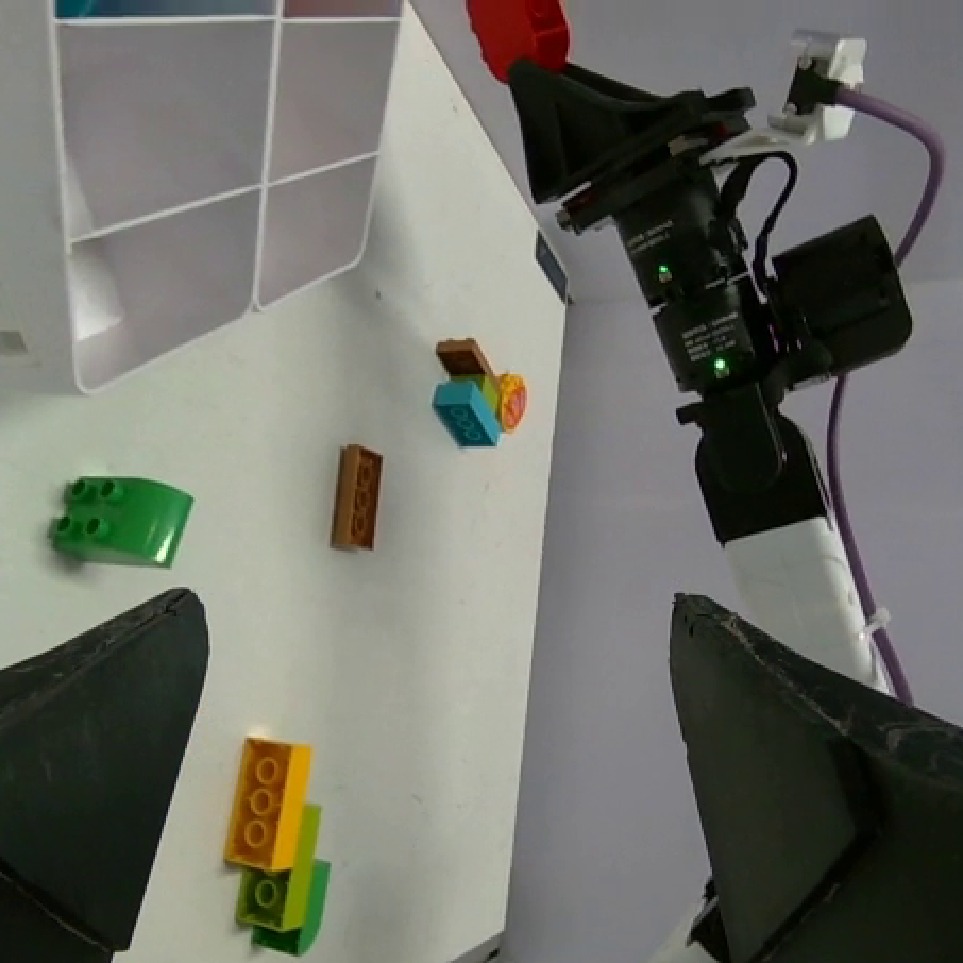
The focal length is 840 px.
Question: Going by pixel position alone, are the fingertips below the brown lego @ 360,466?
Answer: Yes.

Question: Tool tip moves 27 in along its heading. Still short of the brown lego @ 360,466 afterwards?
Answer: No.

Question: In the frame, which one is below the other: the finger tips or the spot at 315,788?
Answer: The spot at 315,788.

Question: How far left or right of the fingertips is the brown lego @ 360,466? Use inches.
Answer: Left 2.5 in.

